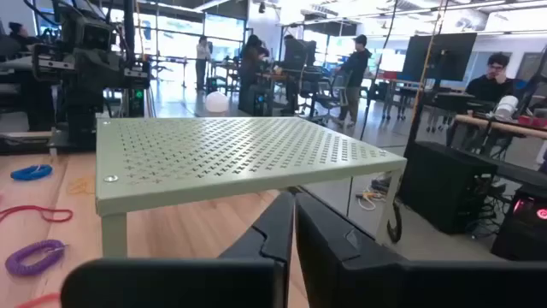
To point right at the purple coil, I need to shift 28.0 cm left and 16.6 cm down.
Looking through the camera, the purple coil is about 33.7 cm away.
